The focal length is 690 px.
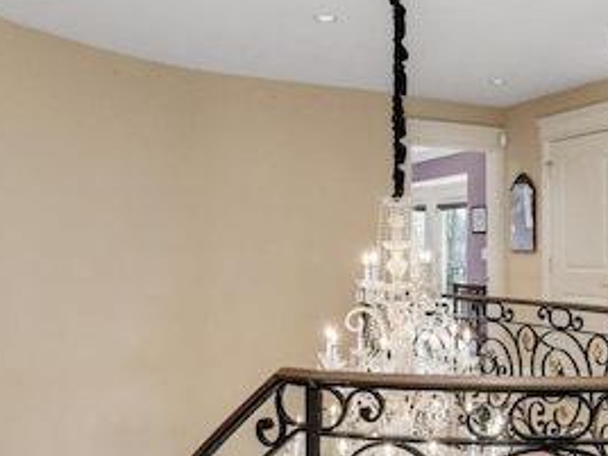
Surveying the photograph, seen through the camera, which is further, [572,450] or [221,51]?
[221,51]

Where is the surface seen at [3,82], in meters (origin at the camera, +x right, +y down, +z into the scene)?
(-1.65, -0.81, 4.42)

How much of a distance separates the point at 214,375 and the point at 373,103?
2.54 metres

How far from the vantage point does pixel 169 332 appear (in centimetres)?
516

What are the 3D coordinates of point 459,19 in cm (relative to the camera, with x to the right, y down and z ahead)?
(90, -119, 393)

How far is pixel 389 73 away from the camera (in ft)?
17.3

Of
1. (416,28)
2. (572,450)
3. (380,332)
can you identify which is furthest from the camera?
(416,28)

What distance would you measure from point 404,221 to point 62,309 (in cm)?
251

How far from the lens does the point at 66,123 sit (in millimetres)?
4736

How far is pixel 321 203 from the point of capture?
5.75 m

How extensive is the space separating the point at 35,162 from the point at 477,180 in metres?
5.08

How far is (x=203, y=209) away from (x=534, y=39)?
8.72 feet

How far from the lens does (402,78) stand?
10.6 ft

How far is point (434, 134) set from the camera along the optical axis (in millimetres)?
6084

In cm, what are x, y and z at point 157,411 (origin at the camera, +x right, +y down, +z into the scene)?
(-98, 129, 504)

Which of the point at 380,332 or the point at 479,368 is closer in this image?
the point at 380,332

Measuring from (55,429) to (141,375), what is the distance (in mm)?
652

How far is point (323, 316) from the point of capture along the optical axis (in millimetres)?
5691

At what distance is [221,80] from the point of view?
5.49m

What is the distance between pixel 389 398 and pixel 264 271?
2770 mm

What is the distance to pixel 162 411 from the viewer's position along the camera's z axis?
5.06m

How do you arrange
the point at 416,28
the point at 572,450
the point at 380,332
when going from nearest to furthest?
the point at 572,450 < the point at 380,332 < the point at 416,28

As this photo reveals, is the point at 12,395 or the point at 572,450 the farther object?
the point at 12,395
